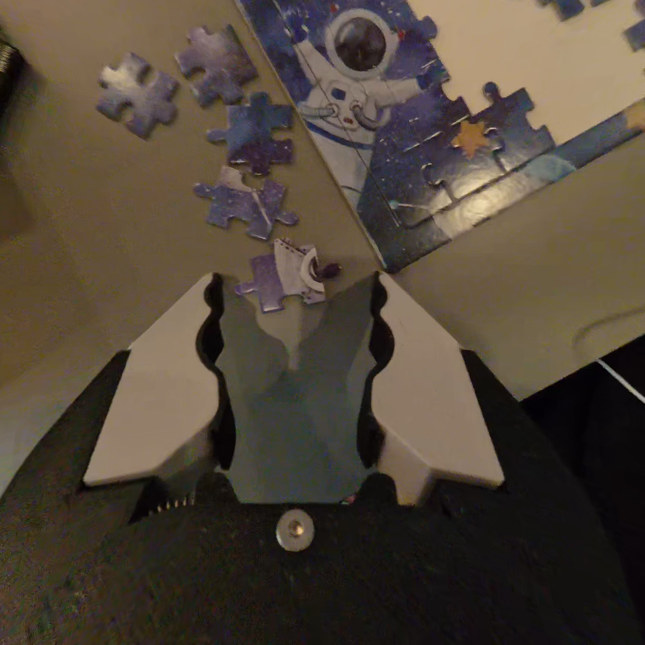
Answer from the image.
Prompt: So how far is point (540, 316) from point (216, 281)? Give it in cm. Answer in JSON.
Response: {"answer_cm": 14.9}

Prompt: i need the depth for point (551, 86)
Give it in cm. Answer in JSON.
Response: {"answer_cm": 15.5}

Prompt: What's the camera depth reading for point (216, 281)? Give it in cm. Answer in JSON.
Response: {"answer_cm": 12.6}

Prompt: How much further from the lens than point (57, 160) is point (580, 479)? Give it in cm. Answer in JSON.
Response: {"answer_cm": 2.4}

